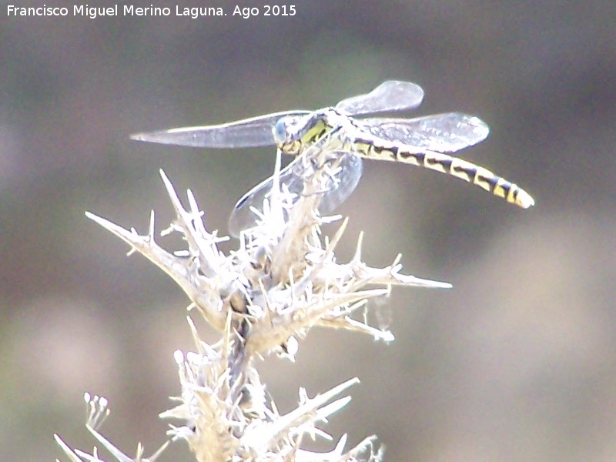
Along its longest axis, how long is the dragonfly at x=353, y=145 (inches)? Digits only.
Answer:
2.8
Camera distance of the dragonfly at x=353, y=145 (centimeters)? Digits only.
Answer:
16.7
